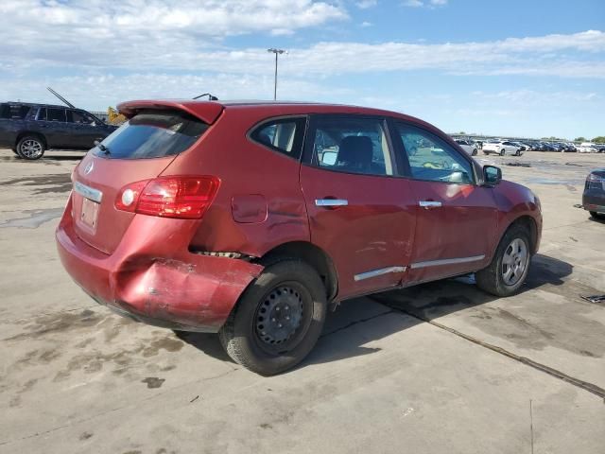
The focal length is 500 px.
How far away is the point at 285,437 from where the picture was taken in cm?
263

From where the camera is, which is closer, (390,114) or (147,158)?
(147,158)

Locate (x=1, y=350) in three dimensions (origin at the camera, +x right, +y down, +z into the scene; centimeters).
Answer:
(-202, 83, 338)

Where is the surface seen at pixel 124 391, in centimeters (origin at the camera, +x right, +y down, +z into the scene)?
(-105, 97, 298)

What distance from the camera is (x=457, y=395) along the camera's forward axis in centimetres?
313

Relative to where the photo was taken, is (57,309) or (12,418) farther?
(57,309)

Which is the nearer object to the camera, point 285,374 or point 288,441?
point 288,441

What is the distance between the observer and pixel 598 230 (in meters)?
9.20

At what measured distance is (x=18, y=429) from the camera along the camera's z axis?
2578 mm

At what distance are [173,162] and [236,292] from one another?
32.5 inches

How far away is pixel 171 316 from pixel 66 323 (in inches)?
59.4

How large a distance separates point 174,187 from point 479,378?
2317 mm

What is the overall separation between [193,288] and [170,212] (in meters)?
0.44

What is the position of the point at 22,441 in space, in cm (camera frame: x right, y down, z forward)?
(-139, 106, 249)

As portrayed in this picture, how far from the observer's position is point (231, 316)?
3.03 meters

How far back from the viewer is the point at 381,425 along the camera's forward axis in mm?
2785

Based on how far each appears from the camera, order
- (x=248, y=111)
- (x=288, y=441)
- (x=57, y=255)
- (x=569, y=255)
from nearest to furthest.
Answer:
(x=288, y=441), (x=248, y=111), (x=57, y=255), (x=569, y=255)

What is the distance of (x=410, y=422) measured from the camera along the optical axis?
283cm

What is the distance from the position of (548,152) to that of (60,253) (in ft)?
241

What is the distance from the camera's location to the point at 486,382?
130 inches

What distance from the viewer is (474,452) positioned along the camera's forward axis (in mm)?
2588

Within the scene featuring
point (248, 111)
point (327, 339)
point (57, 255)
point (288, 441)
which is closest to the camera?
point (288, 441)

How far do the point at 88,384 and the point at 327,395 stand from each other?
56.7 inches
